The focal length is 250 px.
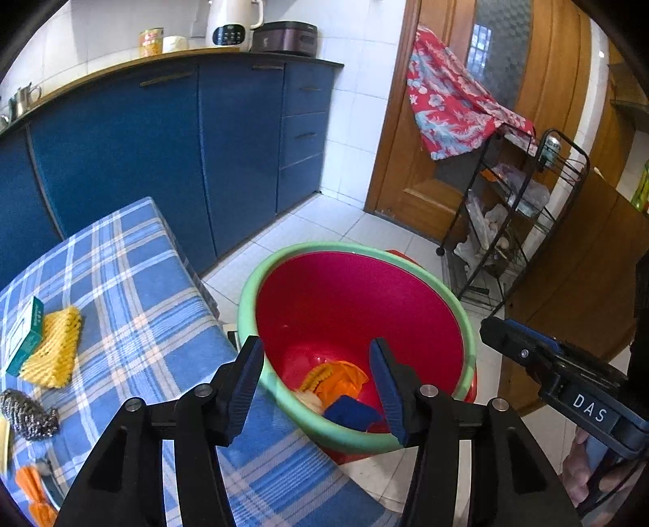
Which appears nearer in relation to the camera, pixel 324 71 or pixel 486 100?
pixel 486 100

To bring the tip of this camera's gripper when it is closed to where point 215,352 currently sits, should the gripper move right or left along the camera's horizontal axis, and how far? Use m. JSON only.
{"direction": "left", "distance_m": 0.078}

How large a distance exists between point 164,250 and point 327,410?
12.00 inches

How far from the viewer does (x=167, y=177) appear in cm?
56.4

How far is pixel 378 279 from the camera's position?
339mm

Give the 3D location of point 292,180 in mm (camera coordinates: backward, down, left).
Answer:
(-1141, -467, 126)

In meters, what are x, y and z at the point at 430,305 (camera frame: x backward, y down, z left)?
(-0.301, 0.038, -0.146)

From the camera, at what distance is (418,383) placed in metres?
0.081

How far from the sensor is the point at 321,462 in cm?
12.7

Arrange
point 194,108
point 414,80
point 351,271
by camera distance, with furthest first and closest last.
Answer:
1. point 414,80
2. point 194,108
3. point 351,271

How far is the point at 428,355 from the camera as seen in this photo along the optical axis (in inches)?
11.68

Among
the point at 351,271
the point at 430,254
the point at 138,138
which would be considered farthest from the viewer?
the point at 430,254

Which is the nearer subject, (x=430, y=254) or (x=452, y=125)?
(x=452, y=125)

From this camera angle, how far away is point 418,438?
0.062 m

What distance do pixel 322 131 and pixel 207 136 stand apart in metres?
0.715

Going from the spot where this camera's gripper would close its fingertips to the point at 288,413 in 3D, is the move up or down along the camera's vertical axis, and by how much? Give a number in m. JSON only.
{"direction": "down", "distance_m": 0.059}

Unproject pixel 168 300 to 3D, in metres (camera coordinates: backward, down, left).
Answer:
(-0.196, 0.021, 0.135)

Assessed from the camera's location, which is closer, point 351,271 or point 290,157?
point 351,271

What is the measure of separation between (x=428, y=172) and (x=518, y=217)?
49.6cm

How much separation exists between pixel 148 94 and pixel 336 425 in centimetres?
71.5

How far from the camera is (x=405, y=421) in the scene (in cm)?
6.6

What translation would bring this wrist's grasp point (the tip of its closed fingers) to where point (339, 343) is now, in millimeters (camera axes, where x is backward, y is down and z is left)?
(-297, 82, -36)

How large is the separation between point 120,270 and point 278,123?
86.8 centimetres

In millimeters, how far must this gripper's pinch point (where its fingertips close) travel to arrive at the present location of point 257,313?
96

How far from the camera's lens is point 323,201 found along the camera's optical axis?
54.84 inches

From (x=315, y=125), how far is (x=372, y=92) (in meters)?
0.326

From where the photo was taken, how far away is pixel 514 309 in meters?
0.882
